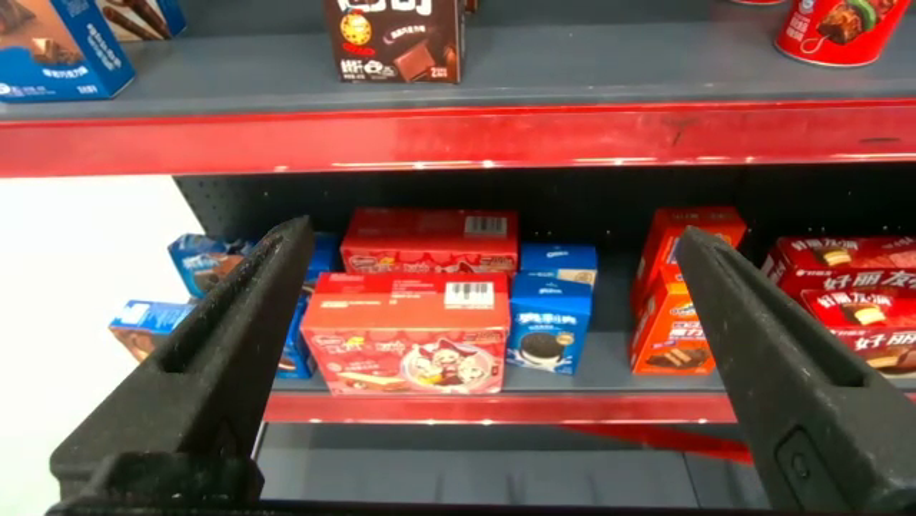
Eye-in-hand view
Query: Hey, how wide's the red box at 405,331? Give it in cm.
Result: Probably around 15.9 cm.
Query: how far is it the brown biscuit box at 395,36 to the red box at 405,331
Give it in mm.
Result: It's about 319 mm.
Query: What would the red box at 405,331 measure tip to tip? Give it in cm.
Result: I make the red box at 405,331 about 23.8 cm.
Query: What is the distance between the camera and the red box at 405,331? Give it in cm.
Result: It's roughly 53.5 cm from the lens.
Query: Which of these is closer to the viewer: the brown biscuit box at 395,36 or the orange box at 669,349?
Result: The brown biscuit box sits closer.
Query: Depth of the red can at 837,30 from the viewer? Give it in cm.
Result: Its depth is about 32.5 cm.
